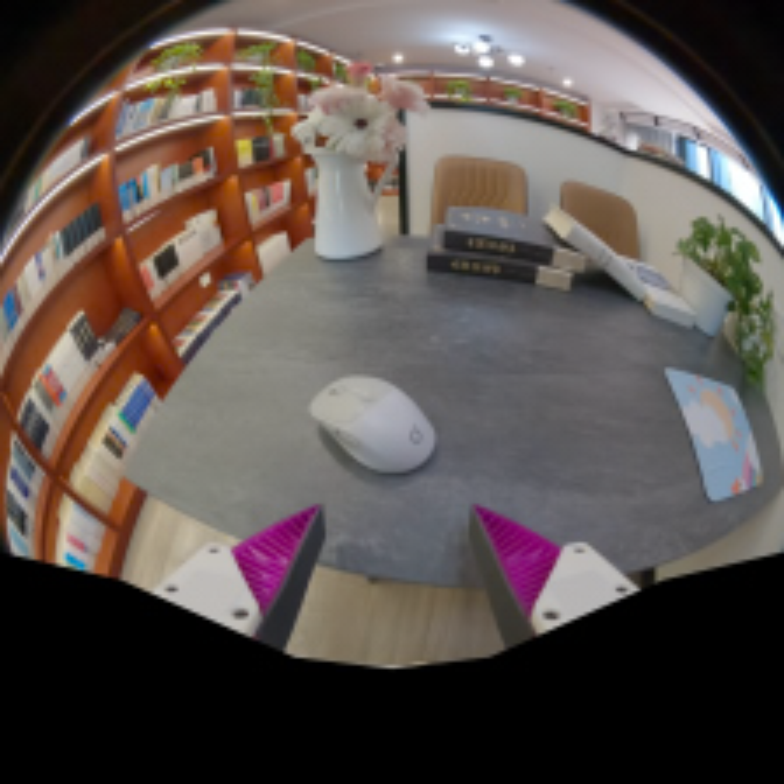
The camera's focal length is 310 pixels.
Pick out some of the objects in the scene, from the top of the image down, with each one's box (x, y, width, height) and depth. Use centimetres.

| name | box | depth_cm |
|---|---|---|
| white flower vase | [308, 147, 88, 112] | 46.1 |
| brown chair | [430, 158, 98, 70] | 104.2 |
| brown chair | [560, 182, 80, 77] | 78.0 |
| black book | [444, 206, 144, 67] | 41.3 |
| white book | [542, 206, 106, 95] | 40.5 |
| black book | [427, 224, 147, 66] | 43.2 |
| black book | [154, 245, 24, 35] | 105.9 |
| white computer mouse | [308, 374, 130, 98] | 21.5 |

